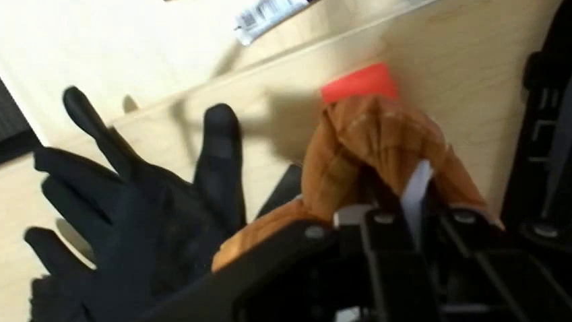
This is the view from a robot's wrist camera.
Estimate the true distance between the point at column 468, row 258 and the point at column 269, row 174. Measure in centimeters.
23.7 centimeters
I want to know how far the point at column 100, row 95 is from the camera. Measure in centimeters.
41.7 centimeters
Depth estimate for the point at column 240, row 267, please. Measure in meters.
0.108 meters
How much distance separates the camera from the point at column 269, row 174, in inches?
13.6 inches
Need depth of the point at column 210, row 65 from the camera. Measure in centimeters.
39.2 centimeters
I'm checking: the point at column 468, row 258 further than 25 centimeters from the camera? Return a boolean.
false
